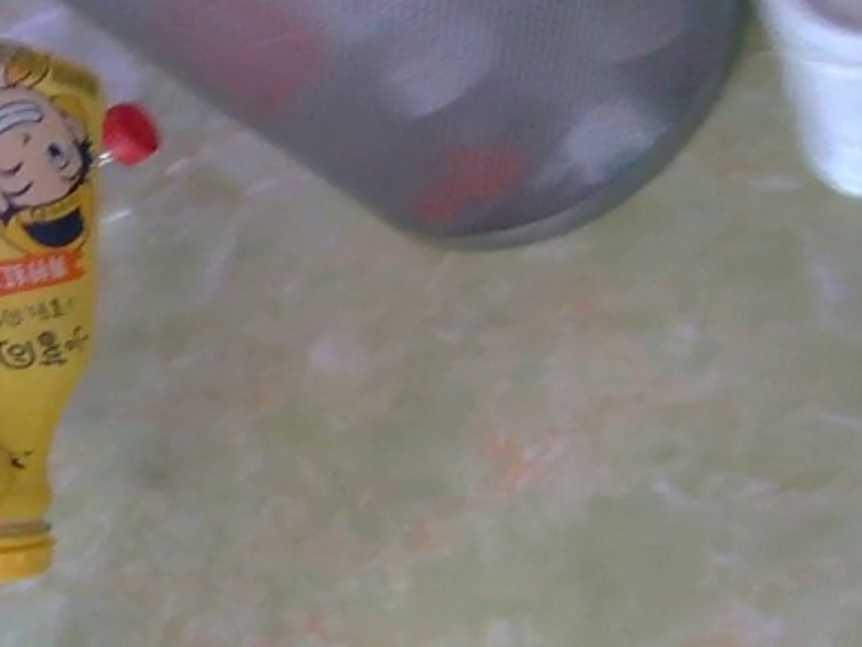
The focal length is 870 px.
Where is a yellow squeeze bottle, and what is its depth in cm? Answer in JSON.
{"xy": [5, 287], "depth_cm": 31.5}
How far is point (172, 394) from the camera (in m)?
0.45
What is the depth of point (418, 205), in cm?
35.6
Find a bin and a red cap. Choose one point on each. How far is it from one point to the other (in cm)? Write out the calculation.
Bin: pixel (429, 65), depth ≈ 26.8 cm
Red cap: pixel (129, 134), depth ≈ 46.1 cm
Offset in the image plane ≈ 19.4 cm
Depth offset = 46.1 − 26.8 = 19.3 cm
Distance = √(offset in the image plane² + depth offset²) = √(19.4² + 19.3²) = 27.4 cm
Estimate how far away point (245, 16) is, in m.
0.24
